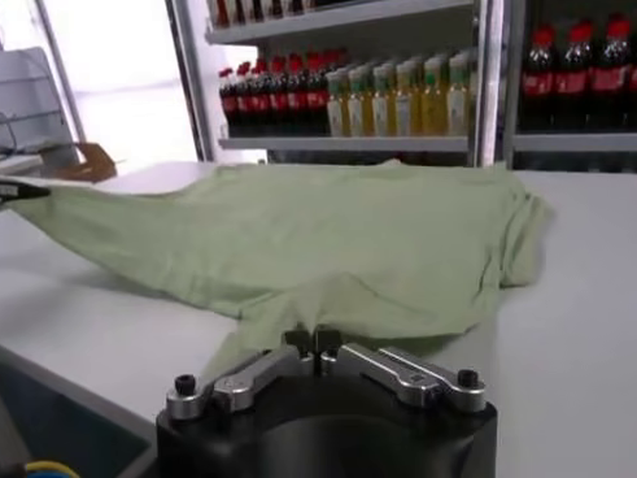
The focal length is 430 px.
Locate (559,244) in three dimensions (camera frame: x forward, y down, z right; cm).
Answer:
(43.4, 0.6, 24.2)

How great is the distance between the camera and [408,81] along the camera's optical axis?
119.7 cm

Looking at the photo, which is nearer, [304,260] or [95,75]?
[304,260]

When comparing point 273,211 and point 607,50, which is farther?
point 607,50

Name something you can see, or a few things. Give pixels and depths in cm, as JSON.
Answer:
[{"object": "shirt", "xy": [310, 239], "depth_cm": 50.4}]

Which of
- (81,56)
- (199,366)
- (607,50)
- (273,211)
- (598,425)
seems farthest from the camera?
(81,56)

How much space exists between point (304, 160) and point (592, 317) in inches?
55.47

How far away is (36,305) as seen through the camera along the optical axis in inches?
17.59

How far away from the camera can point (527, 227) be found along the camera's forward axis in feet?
1.52

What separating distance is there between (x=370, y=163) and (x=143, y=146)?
177.6 cm

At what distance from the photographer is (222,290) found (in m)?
0.41

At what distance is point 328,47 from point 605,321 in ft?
4.78

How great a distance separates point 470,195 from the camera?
570 millimetres

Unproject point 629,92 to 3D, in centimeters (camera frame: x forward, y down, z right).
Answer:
(97.9, -32.8, 70.0)

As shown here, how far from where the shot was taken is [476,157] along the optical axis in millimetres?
1075

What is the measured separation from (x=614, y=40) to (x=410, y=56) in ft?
1.80

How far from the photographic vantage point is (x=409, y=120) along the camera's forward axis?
1.22m

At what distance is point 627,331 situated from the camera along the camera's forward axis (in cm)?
31.2
